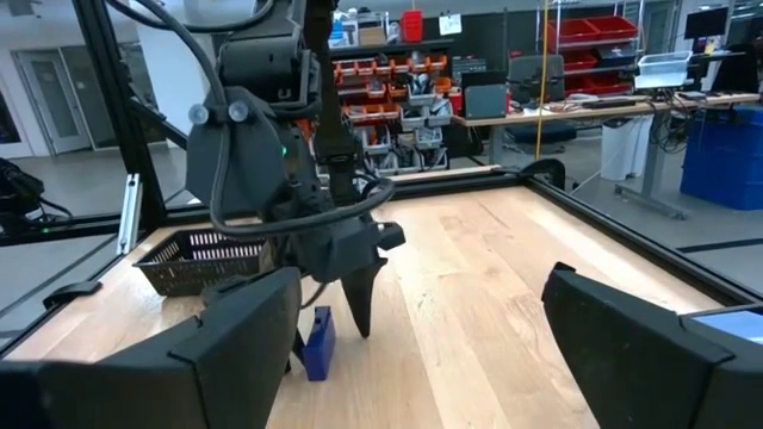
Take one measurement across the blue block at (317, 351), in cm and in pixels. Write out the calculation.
Physical span: about 6.7 cm
Endpoints: (310, 380), (329, 308)
Span in the image = sqrt((329 - 310)^2 + (380 - 308)^2) = 74 px
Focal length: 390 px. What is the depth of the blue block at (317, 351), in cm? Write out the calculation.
Distance = focal length * physical span / span in the image = 390 * 6.7 / 74 = 35.3 cm
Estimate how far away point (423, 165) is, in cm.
240.3
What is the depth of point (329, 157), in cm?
71.4
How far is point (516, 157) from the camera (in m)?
3.099
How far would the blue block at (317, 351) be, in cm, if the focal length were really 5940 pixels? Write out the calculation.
Distance = focal length * physical span / span in the image = 5940 * 6.7 / 74 = 537.8 cm
